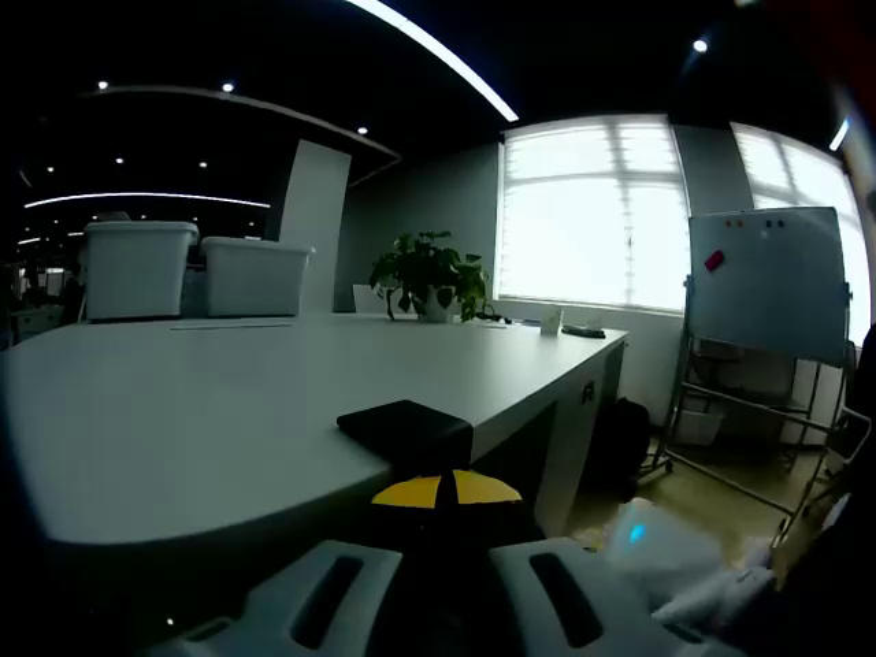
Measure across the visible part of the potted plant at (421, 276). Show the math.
True span ≈ 41.1 cm
Endpoints: (371, 276), (486, 276)
Span in the image = 486 - 371 = 115 px
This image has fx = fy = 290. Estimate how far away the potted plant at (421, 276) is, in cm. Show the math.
Distance from the camera = focal length · true span / span in the image = 290 · 41.1 / 115 = 103.6 cm
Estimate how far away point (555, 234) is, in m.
2.387
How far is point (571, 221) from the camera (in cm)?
227.3
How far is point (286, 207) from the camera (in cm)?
280.1
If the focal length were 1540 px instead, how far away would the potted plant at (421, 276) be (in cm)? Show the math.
Distance from the camera = focal length · true span / span in the image = 1540 · 41.1 / 115 = 550.4 cm
